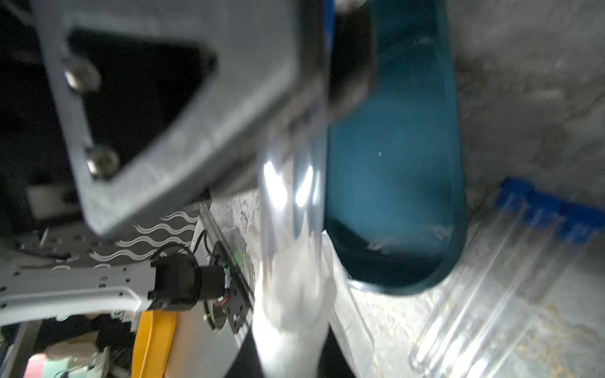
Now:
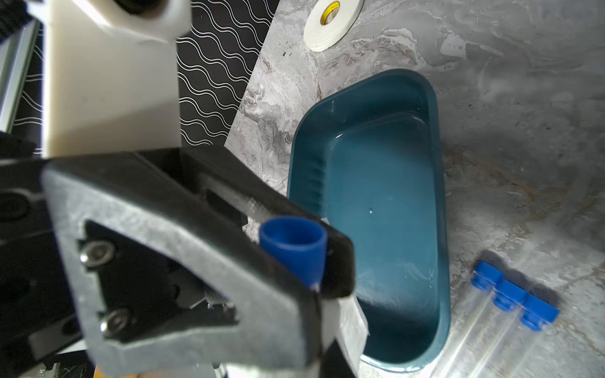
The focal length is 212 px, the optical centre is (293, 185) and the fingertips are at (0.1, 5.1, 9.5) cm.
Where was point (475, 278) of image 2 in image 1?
[501, 197]
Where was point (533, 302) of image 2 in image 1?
[576, 209]
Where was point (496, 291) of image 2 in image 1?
[528, 207]
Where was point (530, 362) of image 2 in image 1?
[572, 282]
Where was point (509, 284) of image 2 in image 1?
[544, 197]
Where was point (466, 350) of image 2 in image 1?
[492, 280]
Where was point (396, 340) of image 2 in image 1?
[398, 271]
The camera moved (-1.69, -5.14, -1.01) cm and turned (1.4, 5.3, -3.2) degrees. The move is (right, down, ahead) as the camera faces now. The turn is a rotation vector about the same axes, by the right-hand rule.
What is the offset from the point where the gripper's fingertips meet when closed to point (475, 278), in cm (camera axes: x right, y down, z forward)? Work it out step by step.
Match in image 1: (501, 197)
Lens distortion: small, but non-square pixels can throw off triangulation
Estimated depth ≈ 17.4 cm
Right of the camera ≈ 15.0 cm
Down from the camera ≈ 7.2 cm
Offset = (right, down, depth) - fingertips = (15.0, 7.2, 17.4) - (0.1, 5.1, 9.5) = (14.9, 2.1, 7.9) cm
Would closing now pinch that exact spot? no
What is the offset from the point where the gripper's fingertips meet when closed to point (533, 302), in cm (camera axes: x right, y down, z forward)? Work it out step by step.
Match in image 1: (576, 209)
Lens distortion: small, but non-square pixels can throw off triangulation
Estimated depth ≈ 15.0 cm
Right of the camera ≈ 17.1 cm
Down from the camera ≈ 7.7 cm
Offset = (right, down, depth) - fingertips = (17.1, 7.7, 15.0) - (0.1, 5.1, 9.5) = (17.0, 2.6, 5.5) cm
Would closing now pinch that exact spot? no
